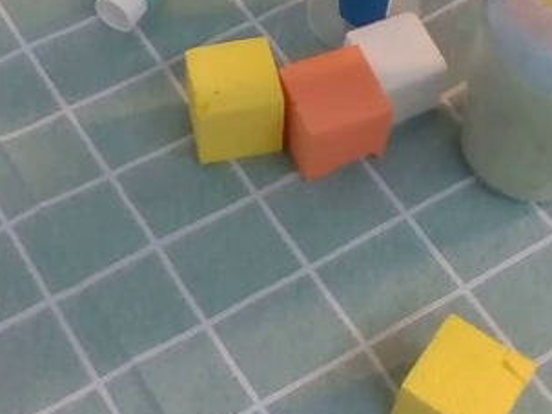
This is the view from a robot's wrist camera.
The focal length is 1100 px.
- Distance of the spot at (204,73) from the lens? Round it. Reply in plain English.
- The scene depth at the spot at (204,73) is 18 inches.
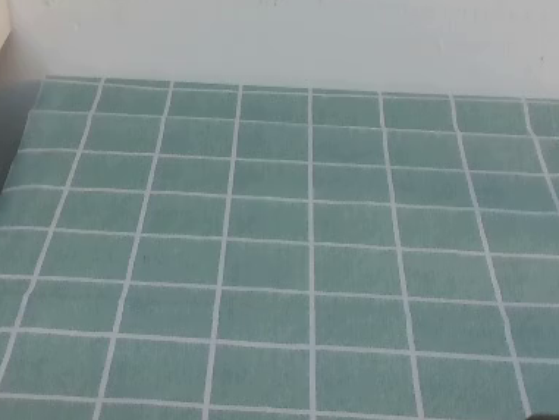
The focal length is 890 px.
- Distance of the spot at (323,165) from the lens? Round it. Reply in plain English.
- The scene depth at the spot at (323,165) is 22 inches.
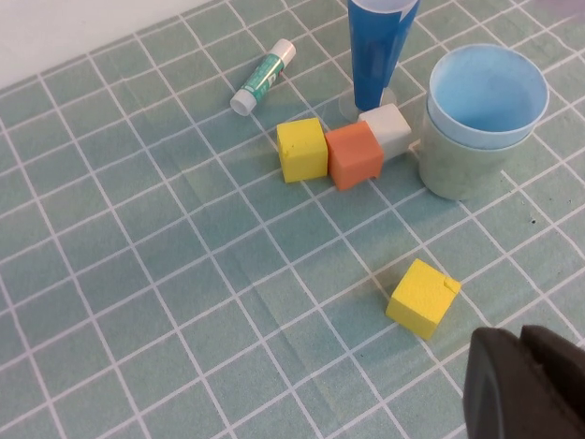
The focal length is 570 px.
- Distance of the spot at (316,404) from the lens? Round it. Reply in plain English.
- The scene depth at the spot at (316,404) is 15 inches.
